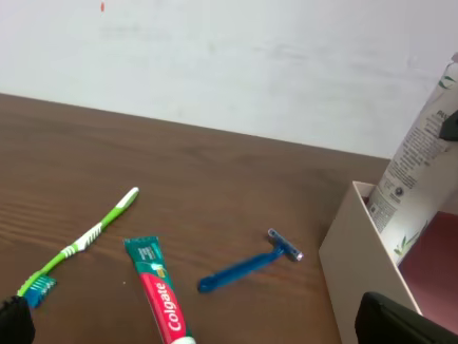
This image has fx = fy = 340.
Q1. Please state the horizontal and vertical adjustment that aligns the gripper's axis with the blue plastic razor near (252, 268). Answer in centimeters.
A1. right by 6.4 centimeters and down by 14.1 centimeters

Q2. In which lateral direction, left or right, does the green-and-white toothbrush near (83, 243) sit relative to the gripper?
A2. left

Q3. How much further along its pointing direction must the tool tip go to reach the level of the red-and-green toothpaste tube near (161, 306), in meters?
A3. 0.127 meters

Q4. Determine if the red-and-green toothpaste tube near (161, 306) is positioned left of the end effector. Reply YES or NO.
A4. YES

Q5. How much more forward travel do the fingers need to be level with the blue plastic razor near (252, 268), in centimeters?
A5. 19.4 centimeters

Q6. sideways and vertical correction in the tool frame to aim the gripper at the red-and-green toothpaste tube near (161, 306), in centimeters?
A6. left by 1.9 centimeters and down by 12.4 centimeters

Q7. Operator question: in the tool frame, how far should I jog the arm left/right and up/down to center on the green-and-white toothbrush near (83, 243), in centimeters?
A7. left by 9.6 centimeters and down by 11.4 centimeters

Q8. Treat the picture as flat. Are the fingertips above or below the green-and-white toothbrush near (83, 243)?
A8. below

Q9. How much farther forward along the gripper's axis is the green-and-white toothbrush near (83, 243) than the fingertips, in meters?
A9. 0.197 meters

